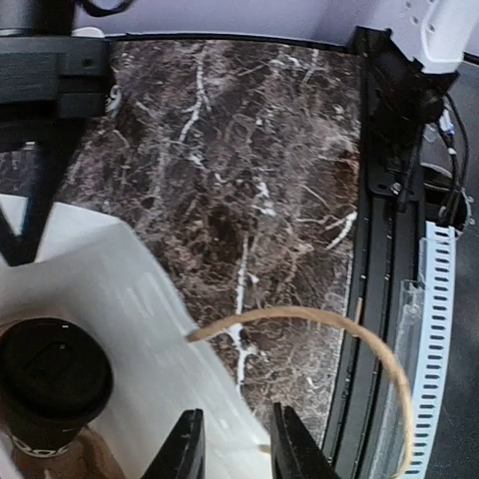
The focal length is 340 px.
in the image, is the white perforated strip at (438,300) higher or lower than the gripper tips higher
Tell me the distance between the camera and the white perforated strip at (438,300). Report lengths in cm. 32.8 cm
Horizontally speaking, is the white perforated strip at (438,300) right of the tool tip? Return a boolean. true
